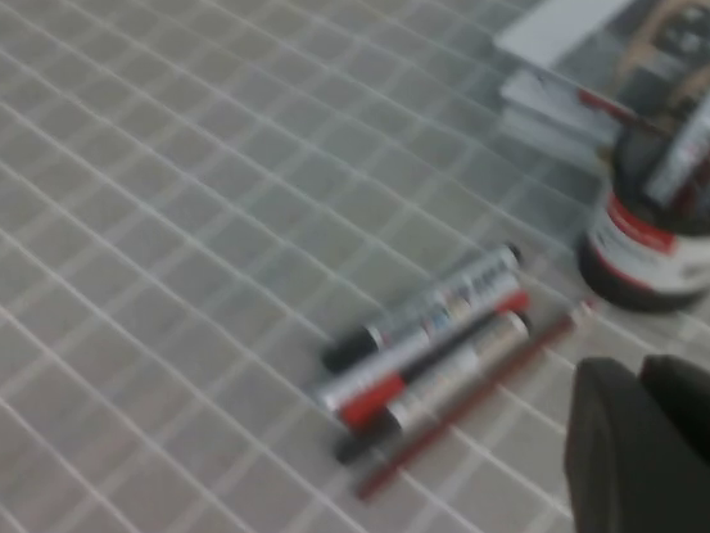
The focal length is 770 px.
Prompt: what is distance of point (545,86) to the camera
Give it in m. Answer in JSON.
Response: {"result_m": 0.54}

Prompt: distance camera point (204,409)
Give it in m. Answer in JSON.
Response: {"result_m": 0.45}

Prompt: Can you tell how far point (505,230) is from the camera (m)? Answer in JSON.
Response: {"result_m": 0.52}

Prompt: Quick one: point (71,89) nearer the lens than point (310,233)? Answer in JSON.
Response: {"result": false}

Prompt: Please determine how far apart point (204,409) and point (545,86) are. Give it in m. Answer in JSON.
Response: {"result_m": 0.32}

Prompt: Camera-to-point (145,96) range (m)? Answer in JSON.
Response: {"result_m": 0.61}

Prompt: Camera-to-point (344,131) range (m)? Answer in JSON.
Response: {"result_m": 0.58}

